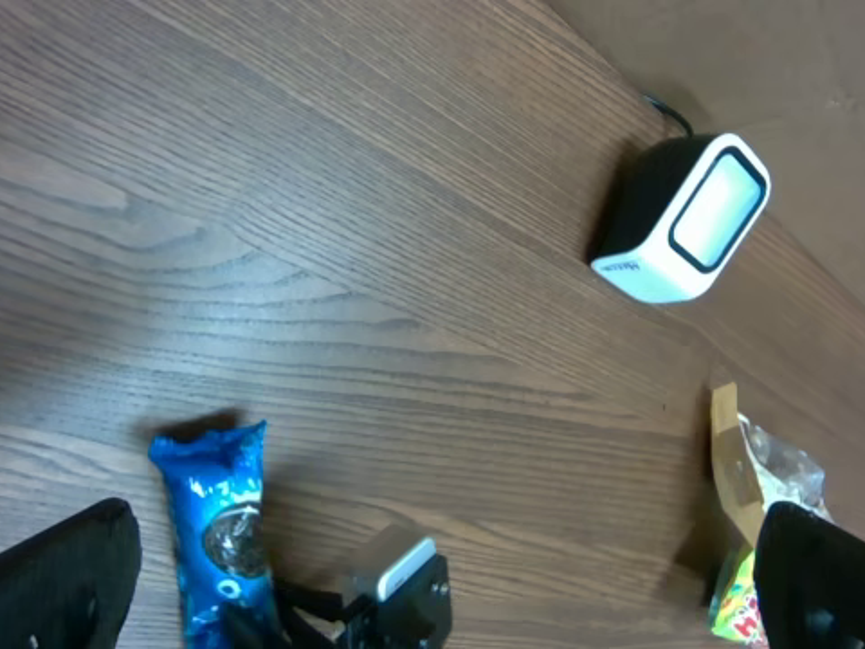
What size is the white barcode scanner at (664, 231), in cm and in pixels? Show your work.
Physical span ≈ 14.1 cm
Edge pixels: (623, 291), (732, 134)
Apparent span = sqrt((732 - 623)^2 + (291 - 134)^2) = 191 px
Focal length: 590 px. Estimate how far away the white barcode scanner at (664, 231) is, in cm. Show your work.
Depth = focal length * physical span / apparent span = 590 * 14.1 / 191 = 43.6 cm
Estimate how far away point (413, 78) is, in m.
0.38
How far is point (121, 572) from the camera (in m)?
0.09
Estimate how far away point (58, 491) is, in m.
0.29
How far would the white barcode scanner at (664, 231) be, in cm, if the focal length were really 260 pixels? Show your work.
Depth = focal length * physical span / apparent span = 260 * 14.1 / 191 = 19.2 cm
